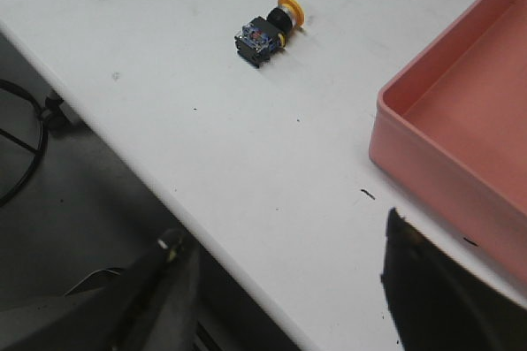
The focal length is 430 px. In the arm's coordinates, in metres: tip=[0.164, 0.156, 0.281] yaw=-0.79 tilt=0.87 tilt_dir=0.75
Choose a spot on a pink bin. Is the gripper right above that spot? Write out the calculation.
Pink bin: at (470, 126)
Spot straight below the gripper: (281, 342)
Offset right in the picture: about 0.191 m
Offset up in the picture: about 0.190 m
Picture right, in the arm's axes = (cos(yaw), sin(yaw)) = (cos(-0.79), sin(-0.79)) = (0.704, -0.710)
Picture up, in the arm's axes = (-sin(yaw), cos(yaw)) = (0.710, 0.704)
Move = offset right * picture right + offset up * picture up = 0.191 * (0.704, -0.710) + 0.190 * (0.710, 0.704) = (0.269, -0.002) m
Goal = tip + move = (0.164, 0.156) + (0.269, -0.002) = (0.433, 0.154) m
Distance to move = sqrt(0.269^2 + (-0.002)^2) = 0.269 m
Lined up (within 0.02 m)? 0.269 >= 0.02, so no
